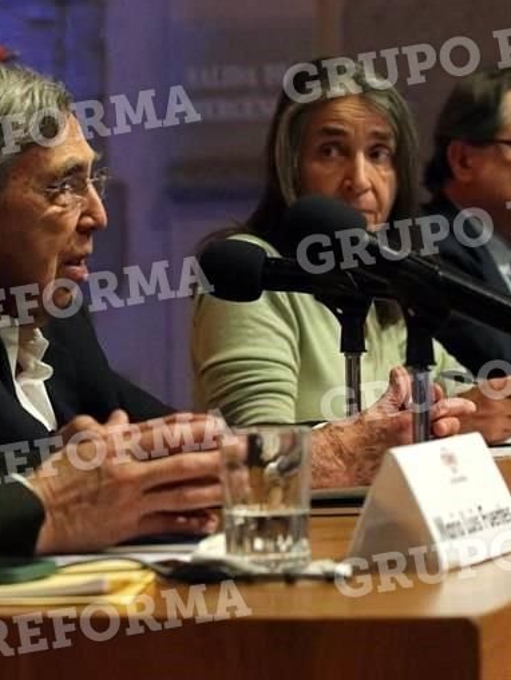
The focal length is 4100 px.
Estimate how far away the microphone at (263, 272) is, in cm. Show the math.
Edge pixels: (207, 283), (388, 283)
Physical size across the view ≈ 21.1 cm
Size in pixels = 388 - 207 = 181 px
Depth = focal length · physical size / size in pixels = 4100 · 21.1 / 181 = 478.0 cm
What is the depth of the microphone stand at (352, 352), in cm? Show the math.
Edge pixels: (330, 295), (359, 414)
Physical size across the view ≈ 13.7 cm
Size in pixels = √((359 - 330)² + (414 - 295)²) = 122 px
Depth = focal length · physical size / size in pixels = 4100 · 13.7 / 122 = 460.4 cm
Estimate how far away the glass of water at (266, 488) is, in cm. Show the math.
Edge pixels: (270, 426), (269, 567)
Physical size across the view ≈ 11.2 cm
Size in pixels = √((270 - 269)² + (567 - 426)²) = 141 px
Depth = focal length · physical size / size in pixels = 4100 · 11.2 / 141 = 325.7 cm
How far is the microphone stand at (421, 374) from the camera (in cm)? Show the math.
Edge pixels: (420, 309), (419, 442)
Physical size across the view ≈ 13.6 cm
Size in pixels = √((420 - 419)² + (442 - 309)²) = 133 px
Depth = focal length · physical size / size in pixels = 4100 · 13.6 / 133 = 419.2 cm
